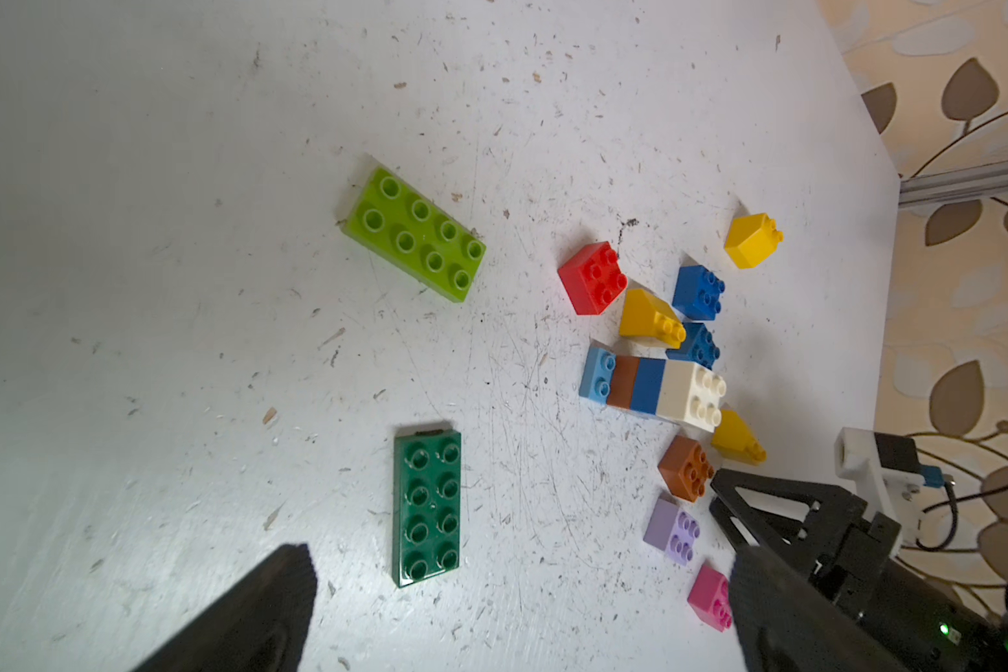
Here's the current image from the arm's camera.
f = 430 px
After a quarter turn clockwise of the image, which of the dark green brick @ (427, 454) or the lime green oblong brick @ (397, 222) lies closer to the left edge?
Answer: The dark green brick
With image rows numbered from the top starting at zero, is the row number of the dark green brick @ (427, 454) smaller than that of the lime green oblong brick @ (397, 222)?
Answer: No
